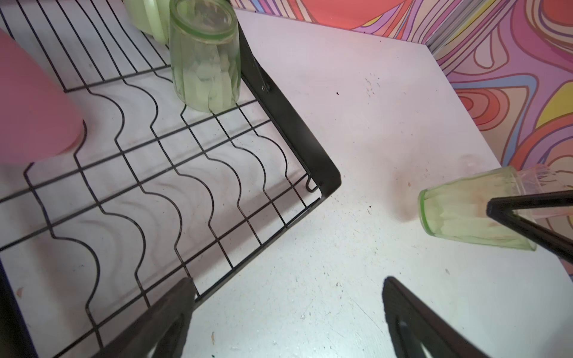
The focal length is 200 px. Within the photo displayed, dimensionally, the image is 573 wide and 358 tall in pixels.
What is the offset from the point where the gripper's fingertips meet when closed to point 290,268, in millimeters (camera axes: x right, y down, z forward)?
(3, 53, 147)

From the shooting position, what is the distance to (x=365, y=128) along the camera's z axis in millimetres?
376

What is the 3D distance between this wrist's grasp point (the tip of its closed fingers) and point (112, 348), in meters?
0.06

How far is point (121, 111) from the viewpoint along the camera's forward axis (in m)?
0.22

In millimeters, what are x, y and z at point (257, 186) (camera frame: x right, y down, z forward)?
(-37, 11, 243)

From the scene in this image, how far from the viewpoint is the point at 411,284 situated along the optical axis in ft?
0.93

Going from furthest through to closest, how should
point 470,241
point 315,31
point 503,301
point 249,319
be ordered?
point 315,31
point 503,301
point 470,241
point 249,319

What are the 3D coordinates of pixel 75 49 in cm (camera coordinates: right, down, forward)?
(-24.6, -13.7, 23.1)

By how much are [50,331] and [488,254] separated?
57.1 centimetres

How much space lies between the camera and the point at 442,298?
291mm

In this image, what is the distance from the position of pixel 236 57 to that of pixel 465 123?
0.57 m

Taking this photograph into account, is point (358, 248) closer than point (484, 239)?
No

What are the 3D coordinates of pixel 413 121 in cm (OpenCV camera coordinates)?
(27.1, -11.1, 43.3)

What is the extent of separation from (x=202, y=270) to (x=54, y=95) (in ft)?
0.63

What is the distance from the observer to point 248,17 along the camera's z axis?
1.287 ft

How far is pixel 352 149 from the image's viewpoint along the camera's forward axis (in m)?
0.35

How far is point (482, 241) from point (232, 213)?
10.92 inches

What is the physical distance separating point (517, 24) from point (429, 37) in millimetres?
191

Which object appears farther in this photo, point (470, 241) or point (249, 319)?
point (470, 241)

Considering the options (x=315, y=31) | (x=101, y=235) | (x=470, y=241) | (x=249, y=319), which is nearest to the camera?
(x=101, y=235)

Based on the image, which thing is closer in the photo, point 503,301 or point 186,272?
point 186,272

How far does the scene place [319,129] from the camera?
0.34 meters

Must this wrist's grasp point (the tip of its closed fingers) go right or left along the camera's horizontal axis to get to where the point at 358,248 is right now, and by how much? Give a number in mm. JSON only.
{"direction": "right", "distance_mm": 99}

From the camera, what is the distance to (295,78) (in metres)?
0.37

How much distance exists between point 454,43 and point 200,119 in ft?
2.50

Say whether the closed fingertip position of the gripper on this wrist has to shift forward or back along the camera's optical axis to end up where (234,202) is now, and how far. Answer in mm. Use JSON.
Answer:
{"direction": "forward", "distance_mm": 133}

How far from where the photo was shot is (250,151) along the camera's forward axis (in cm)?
25.4
